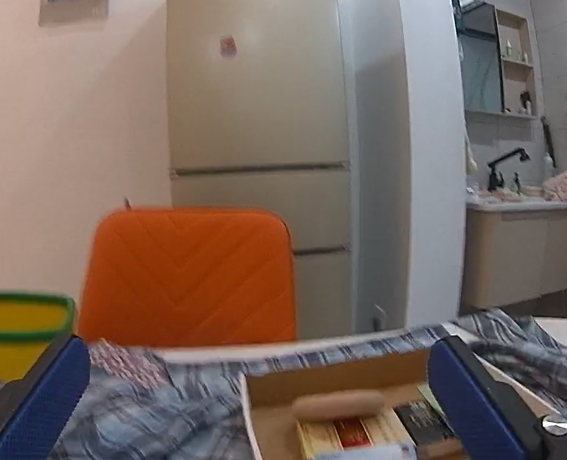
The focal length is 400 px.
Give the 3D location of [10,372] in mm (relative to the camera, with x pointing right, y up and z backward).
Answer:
(-275, -149, -321)

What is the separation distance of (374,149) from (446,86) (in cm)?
40.3

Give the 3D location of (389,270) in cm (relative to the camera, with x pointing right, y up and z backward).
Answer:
(40.8, -15.7, -151.2)

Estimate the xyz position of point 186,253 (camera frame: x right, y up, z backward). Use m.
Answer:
(-0.149, -0.037, -0.610)

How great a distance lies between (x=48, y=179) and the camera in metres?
1.455

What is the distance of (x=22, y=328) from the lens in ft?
1.299

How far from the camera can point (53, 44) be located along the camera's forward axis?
1371 millimetres

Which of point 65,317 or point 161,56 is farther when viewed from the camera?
point 161,56

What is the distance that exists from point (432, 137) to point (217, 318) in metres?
1.056

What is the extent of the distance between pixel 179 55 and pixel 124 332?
786 mm

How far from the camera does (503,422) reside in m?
0.071

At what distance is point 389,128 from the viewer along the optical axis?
1440 mm

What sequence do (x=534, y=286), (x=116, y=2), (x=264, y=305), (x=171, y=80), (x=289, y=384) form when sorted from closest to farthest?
(x=289, y=384) → (x=264, y=305) → (x=171, y=80) → (x=116, y=2) → (x=534, y=286)

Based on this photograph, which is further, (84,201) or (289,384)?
(84,201)

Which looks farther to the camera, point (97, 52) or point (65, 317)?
point (97, 52)

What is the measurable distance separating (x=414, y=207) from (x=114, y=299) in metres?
1.039

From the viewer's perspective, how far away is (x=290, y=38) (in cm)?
109.0

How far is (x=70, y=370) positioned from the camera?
9.3cm

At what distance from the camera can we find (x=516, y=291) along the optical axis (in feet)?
4.933

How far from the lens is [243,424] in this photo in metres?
0.350

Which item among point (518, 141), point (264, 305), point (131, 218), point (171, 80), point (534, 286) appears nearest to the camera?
point (264, 305)

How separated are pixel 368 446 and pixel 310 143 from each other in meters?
0.961

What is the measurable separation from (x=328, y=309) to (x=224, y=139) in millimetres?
596
